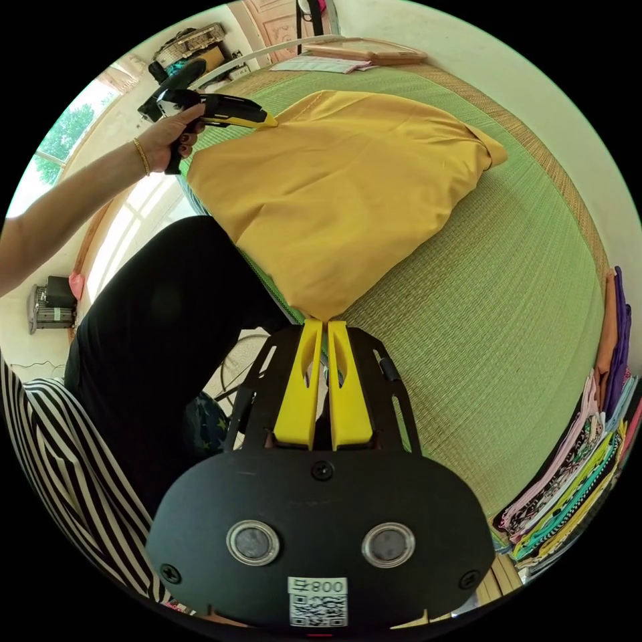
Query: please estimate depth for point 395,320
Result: The camera is 199mm from point 395,320.
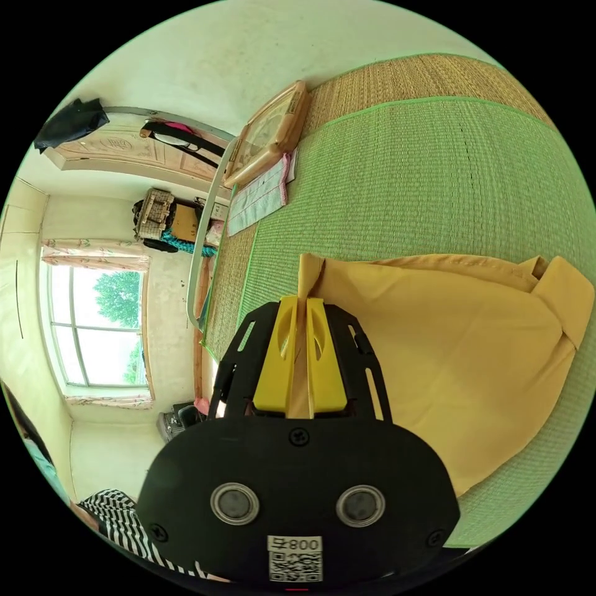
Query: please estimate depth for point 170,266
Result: The camera is 1821mm from point 170,266.
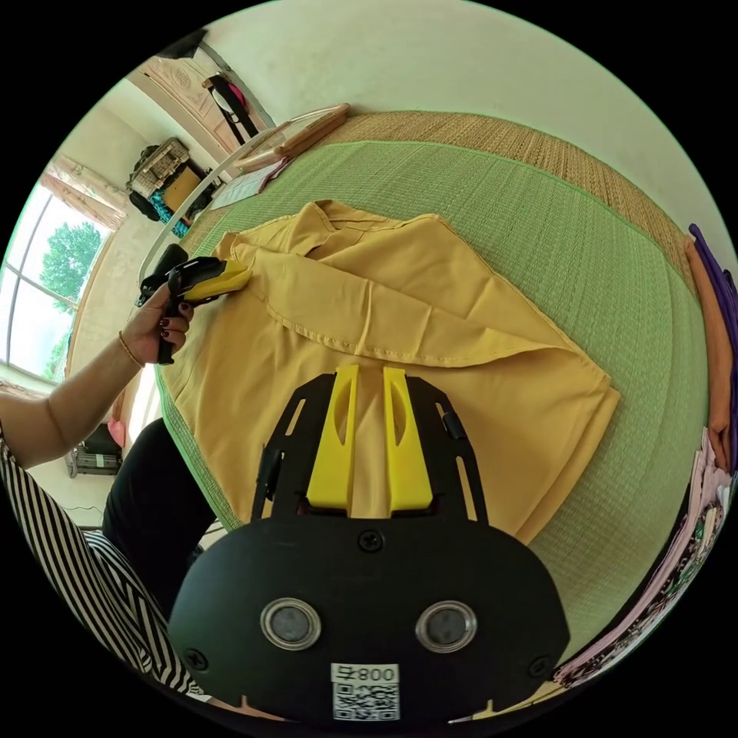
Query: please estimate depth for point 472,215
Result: The camera is 196mm from point 472,215.
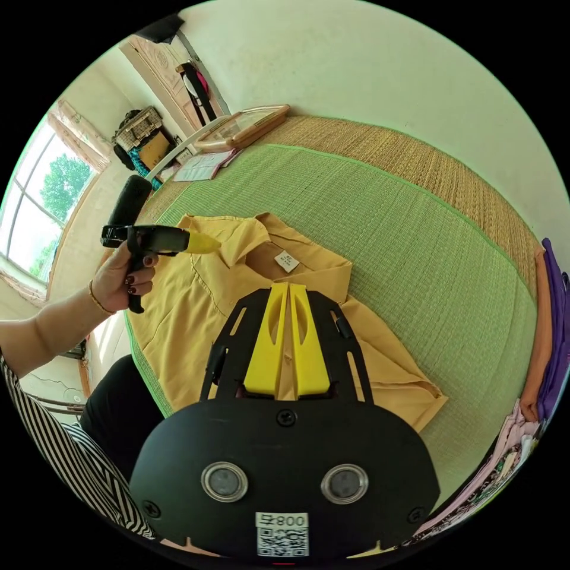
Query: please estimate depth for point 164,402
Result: The camera is 223mm from point 164,402.
